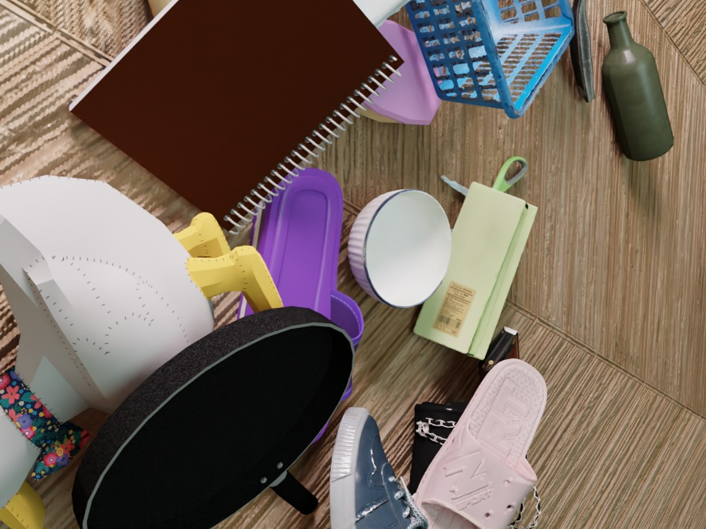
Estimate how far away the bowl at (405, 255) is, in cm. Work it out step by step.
Edge pixels: (399, 189), (399, 307)
True size across the view: about 11.9 cm
Size in pixels = 307 - 189 = 118 px
Focal length: about 730 px
Distance from the camera = focal length * true size / size in pixels = 730 * 11.9 / 118 = 73.6 cm
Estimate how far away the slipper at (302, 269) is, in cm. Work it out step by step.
Edge pixels: (324, 171), (354, 348)
True size across the view: about 16.3 cm
Size in pixels = sqrt((354 - 324)^2 + (348 - 171)^2) = 180 px
Distance from the camera = focal length * true size / size in pixels = 730 * 16.3 / 180 = 66.1 cm
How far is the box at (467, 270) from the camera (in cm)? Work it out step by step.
Edge pixels: (507, 193), (447, 347)
True size across the view: about 19.1 cm
Size in pixels = sqrt((507 - 447)^2 + (347 - 193)^2) = 165 px
Distance from the camera = focal length * true size / size in pixels = 730 * 19.1 / 165 = 84.5 cm
